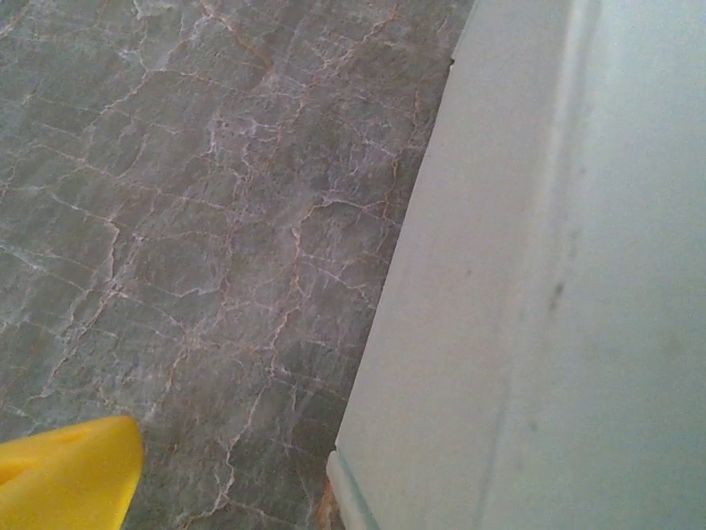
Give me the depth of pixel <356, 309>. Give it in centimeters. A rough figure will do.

~14 cm

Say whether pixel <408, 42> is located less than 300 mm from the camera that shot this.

yes

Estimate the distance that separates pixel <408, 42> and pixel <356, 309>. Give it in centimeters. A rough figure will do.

~11 cm

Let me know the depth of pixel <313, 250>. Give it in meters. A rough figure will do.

~0.14 m

